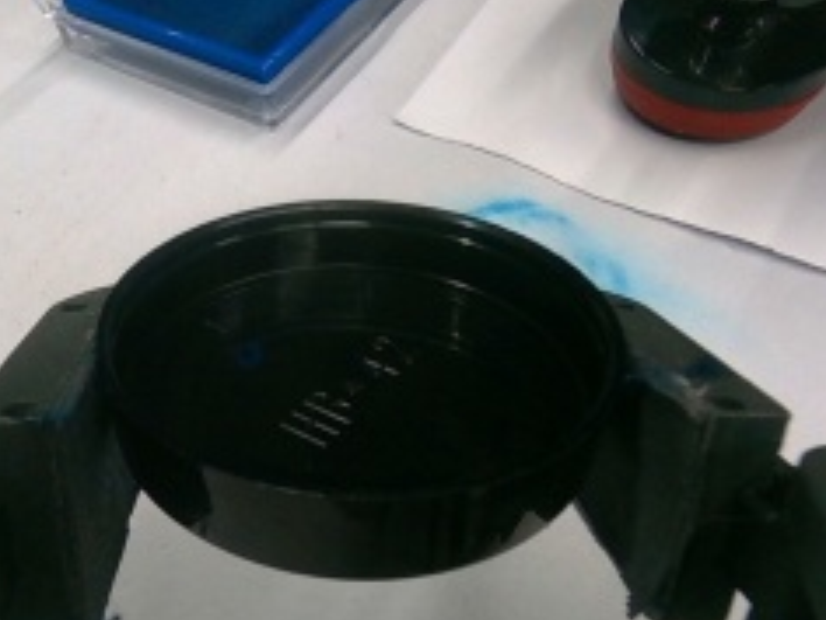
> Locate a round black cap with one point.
[358, 348]
